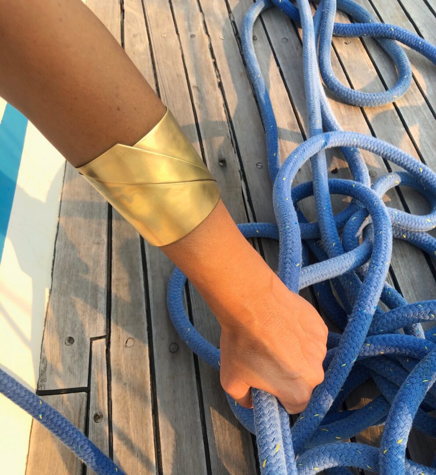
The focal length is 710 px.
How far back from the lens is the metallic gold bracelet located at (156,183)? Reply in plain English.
The photo places the metallic gold bracelet located at (156,183) at a depth of 50.1 cm.

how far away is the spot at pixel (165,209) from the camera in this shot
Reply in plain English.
The distance between the lens and the spot at pixel (165,209) is 51.1 cm.

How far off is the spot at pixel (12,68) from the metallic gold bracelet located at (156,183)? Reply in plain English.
The direct distance between the metallic gold bracelet located at (156,183) and the spot at pixel (12,68) works out to 12.1 cm.

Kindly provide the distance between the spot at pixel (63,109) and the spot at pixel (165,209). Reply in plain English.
Taking depth into account, the spot at pixel (63,109) and the spot at pixel (165,209) are 10.1 cm apart.

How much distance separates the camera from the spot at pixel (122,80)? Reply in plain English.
In camera coordinates, the spot at pixel (122,80) has a depth of 47.3 cm.

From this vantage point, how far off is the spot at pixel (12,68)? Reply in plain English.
The scene depth at the spot at pixel (12,68) is 44.9 cm.

